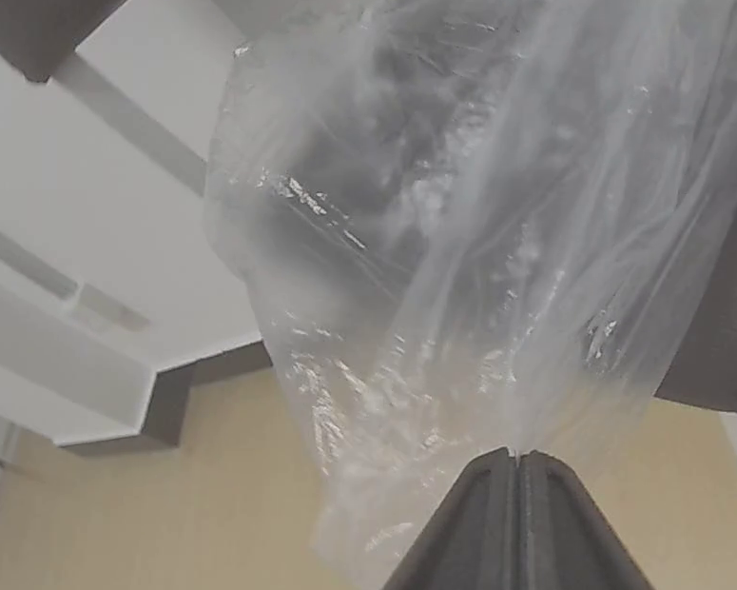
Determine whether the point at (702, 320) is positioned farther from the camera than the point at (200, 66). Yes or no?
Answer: No
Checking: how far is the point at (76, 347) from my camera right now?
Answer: 97.4cm
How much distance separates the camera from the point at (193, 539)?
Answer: 93.4cm
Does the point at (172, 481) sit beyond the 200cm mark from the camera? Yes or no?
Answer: No
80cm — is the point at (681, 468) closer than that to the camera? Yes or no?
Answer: Yes
